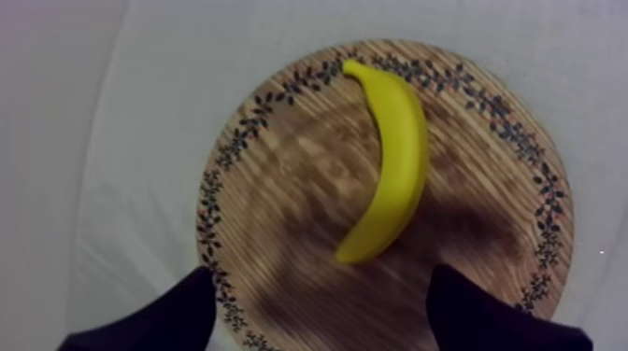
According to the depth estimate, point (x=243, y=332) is 34.7 centimetres from the camera.
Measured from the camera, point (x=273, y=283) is 33.1 centimetres away.
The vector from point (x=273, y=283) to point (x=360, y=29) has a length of 24.8 centimetres.
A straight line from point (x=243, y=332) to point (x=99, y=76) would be 36.2 centimetres long.
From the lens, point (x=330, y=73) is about 30.4 centimetres away.
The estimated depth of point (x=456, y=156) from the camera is 27.2 centimetres.
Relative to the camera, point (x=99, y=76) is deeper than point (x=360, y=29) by 9.4 centimetres.
